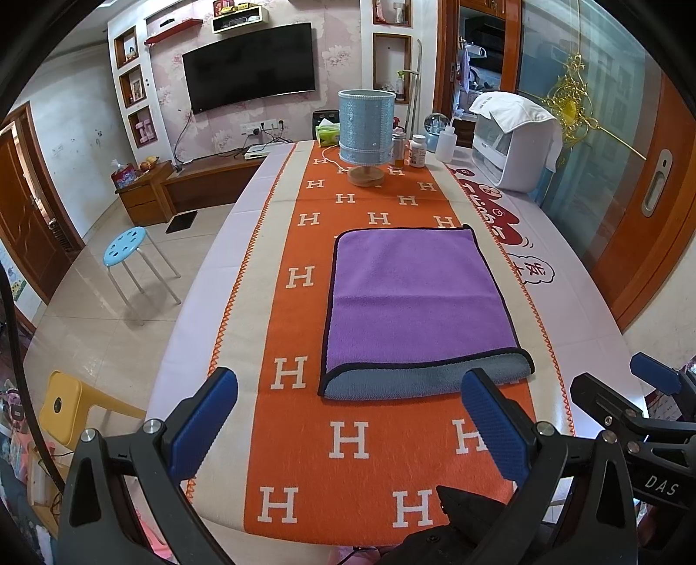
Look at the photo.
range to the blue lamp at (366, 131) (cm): 52.5
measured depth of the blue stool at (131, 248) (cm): 101.7
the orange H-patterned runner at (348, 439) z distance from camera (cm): 27.8
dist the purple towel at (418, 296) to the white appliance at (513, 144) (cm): 55.5
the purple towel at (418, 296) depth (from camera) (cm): 40.7
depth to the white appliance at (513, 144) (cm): 54.0
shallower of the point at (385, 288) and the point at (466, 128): point at (385, 288)
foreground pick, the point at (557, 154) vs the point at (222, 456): point at (222, 456)
